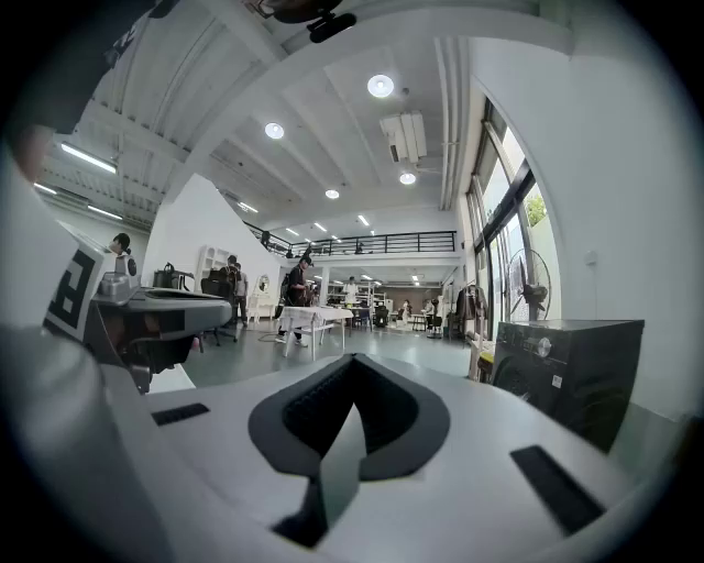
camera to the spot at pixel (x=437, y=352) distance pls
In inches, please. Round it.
116in.

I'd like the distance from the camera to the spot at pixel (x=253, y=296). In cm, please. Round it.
458cm.

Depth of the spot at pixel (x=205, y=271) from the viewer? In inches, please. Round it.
124in.

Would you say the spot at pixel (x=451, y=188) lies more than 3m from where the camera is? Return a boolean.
True

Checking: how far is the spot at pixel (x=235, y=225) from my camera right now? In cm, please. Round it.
417cm.

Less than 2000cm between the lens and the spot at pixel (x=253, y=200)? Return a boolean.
True

